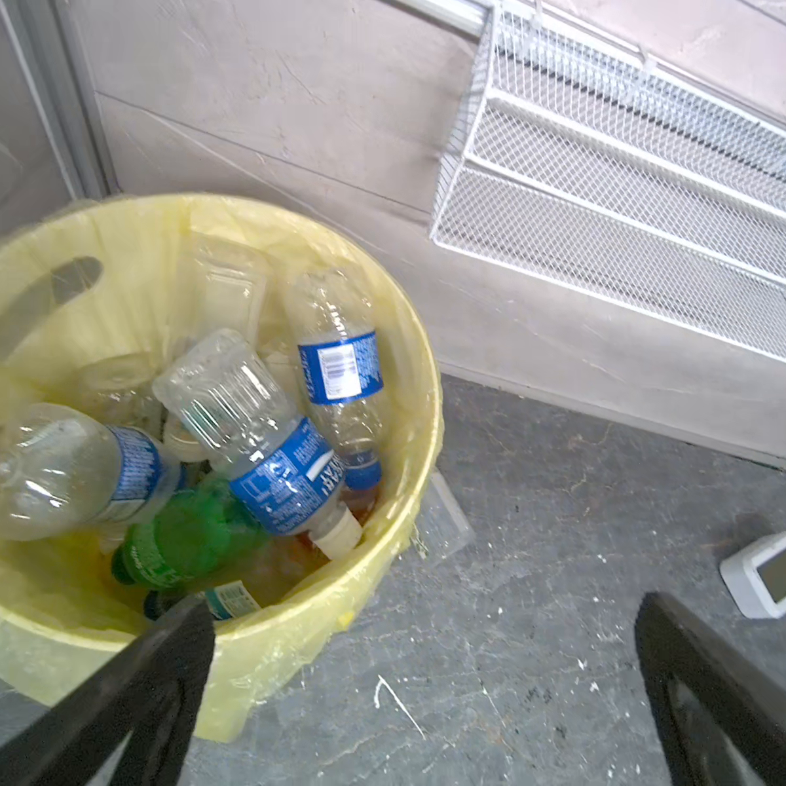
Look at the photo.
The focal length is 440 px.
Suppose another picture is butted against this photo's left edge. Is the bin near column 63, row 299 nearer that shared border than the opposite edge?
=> Yes
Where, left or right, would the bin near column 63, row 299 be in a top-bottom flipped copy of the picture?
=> Left
